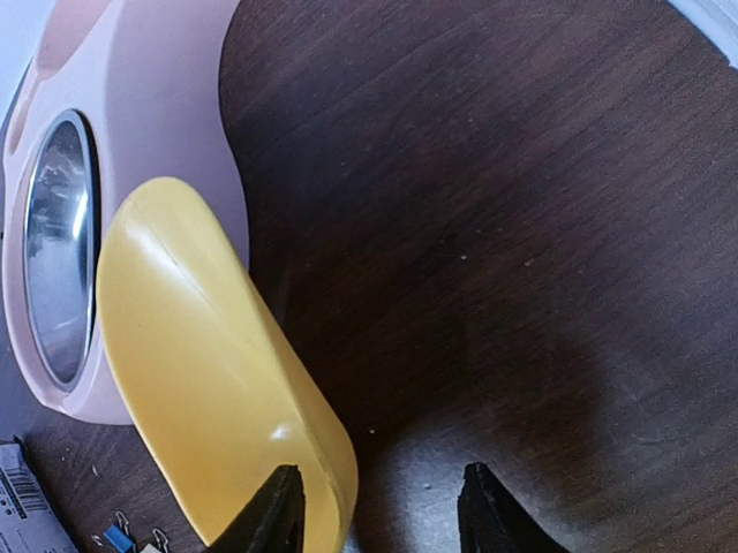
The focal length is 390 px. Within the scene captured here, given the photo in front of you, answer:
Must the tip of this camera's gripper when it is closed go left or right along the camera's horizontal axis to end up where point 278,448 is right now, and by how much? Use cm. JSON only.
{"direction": "left", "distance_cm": 2.5}

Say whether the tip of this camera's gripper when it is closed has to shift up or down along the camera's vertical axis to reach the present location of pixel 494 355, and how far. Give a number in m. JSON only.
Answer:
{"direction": "up", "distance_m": 0.031}

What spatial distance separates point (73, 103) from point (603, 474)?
0.23 metres

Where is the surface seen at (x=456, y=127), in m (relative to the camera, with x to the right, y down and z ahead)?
(0.025, -0.044, 0.112)

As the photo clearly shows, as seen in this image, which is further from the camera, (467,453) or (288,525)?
(467,453)

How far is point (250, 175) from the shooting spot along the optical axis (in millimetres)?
140

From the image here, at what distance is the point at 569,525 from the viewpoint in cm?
9.5

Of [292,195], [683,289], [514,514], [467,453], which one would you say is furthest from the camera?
[292,195]

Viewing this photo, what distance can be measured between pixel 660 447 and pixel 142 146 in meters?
0.19

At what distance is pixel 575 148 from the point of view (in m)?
0.10

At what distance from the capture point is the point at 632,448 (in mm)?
90

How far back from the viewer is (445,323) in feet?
0.37

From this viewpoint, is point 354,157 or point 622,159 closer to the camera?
point 622,159

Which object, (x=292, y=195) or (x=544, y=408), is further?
(x=292, y=195)

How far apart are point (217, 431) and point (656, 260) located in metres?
0.13

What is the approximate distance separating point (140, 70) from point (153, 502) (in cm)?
21.7

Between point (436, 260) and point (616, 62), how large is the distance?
3.36 inches

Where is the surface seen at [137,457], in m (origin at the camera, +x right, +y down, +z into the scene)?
(-0.132, 0.103, 0.174)

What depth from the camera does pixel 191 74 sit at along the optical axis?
13.6 centimetres

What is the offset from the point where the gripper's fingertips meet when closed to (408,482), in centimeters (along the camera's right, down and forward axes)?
(0.9, 1.4, 2.4)

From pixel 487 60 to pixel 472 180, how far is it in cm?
4.1

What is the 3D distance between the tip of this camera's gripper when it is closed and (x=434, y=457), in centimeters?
2.7

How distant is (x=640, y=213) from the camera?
9.1 centimetres

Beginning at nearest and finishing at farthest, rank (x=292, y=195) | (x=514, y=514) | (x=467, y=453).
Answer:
1. (x=514, y=514)
2. (x=467, y=453)
3. (x=292, y=195)

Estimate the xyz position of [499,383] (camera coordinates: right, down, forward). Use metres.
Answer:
(0.036, 0.032, 0.106)

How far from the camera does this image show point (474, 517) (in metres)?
0.08

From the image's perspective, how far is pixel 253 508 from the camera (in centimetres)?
6.9
